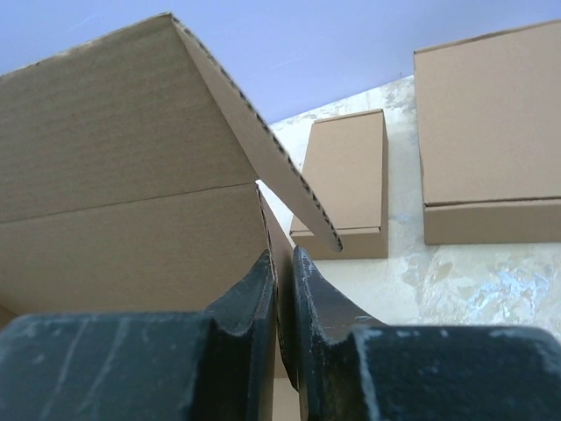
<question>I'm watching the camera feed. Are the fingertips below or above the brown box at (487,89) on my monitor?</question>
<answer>Below</answer>
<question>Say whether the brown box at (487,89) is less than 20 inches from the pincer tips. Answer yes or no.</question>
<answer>Yes</answer>
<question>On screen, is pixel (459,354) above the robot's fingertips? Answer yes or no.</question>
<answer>No</answer>
